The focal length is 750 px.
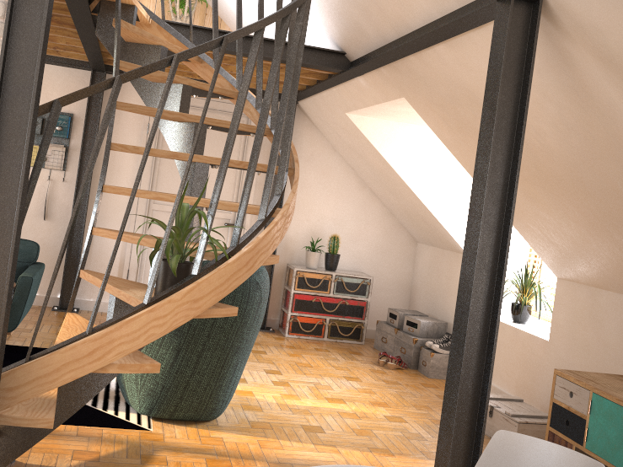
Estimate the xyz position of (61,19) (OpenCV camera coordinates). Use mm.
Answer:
(-1777, -1514, 5152)

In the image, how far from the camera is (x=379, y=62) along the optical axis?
4.83 m

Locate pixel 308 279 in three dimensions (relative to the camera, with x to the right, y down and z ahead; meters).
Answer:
(-0.04, 0.46, 7.51)

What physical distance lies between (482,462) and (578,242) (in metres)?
2.92

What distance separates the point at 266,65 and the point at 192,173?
2.08 metres

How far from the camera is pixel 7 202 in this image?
2666mm

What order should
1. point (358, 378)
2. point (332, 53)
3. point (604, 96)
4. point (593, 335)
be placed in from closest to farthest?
1. point (604, 96)
2. point (593, 335)
3. point (332, 53)
4. point (358, 378)

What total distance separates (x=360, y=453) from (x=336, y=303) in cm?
326

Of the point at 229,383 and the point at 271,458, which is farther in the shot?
the point at 229,383

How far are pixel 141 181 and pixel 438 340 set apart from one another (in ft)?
10.6

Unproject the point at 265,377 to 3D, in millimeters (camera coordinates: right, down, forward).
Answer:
(-359, 1100, 5812)

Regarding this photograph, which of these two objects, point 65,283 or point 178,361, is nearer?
point 178,361

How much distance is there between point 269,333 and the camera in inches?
298

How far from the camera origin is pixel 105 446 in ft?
12.8

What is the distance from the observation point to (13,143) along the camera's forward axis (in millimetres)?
2654

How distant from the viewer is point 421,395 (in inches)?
235

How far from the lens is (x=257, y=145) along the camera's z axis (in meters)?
3.45

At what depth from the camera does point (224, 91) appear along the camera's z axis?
15.1 feet

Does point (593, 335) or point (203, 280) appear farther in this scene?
point (593, 335)

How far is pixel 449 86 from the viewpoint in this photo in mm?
4434

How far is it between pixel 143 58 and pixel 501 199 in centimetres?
243

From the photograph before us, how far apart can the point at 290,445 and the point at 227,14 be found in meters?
4.41

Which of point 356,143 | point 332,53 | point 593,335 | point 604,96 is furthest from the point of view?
point 356,143
